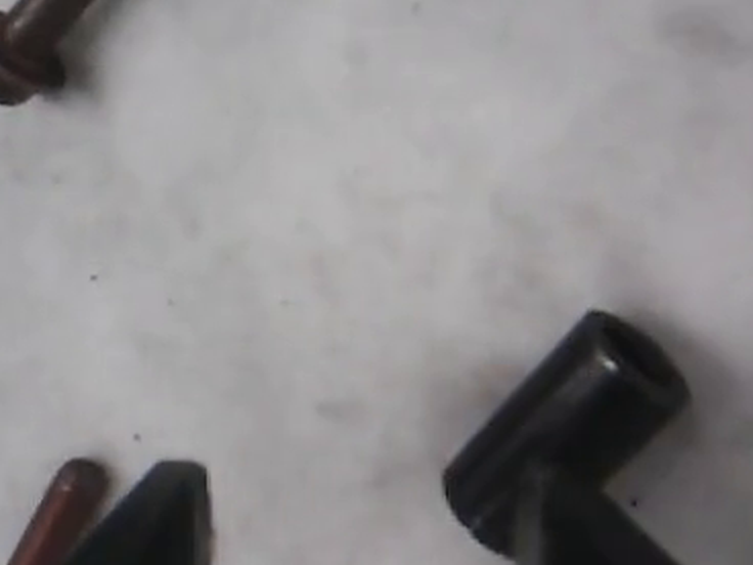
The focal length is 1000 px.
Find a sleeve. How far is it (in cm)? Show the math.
Location: (573, 414)
Endpoints: (467, 528), (654, 341)
Size in the image = √((654 − 467)² + (528 − 341)²) = 264 px
Physical size ≈ 3.8 cm
Depth = focal length × physical size / size in the image = 1000 × 3.8 / 264 = 14.4 cm
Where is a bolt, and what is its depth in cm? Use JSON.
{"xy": [46, 529], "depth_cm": 19.6}
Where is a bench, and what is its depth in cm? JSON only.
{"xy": [389, 203], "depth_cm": 16.4}
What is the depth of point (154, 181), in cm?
18.7
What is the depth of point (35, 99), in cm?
19.9
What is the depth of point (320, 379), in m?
0.173
